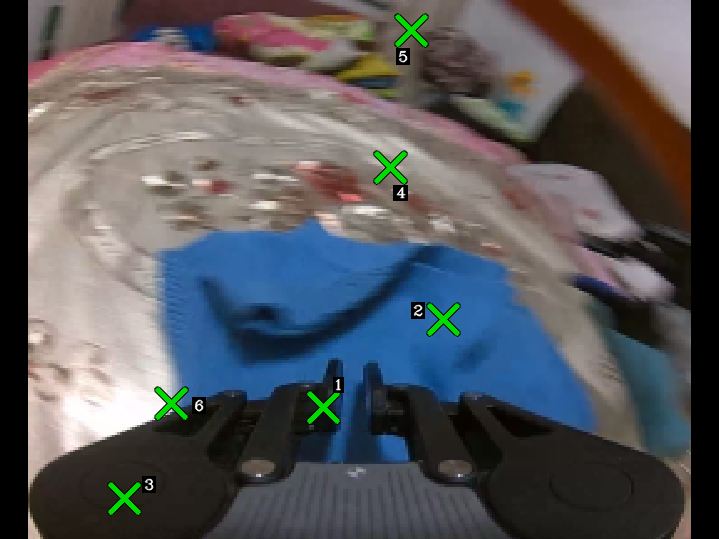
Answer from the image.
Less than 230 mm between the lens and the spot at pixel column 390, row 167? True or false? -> false
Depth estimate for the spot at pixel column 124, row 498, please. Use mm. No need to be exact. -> 38 mm
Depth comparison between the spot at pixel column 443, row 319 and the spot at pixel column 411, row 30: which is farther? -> the spot at pixel column 411, row 30
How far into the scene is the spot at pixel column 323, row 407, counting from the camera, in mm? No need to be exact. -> 98 mm
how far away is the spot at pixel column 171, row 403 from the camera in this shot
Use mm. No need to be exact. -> 143 mm
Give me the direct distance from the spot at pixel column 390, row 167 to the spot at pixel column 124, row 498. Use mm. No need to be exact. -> 539 mm
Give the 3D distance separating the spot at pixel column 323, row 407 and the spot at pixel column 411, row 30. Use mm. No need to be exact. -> 2164 mm
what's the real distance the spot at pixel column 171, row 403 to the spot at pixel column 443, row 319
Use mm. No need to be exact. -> 194 mm
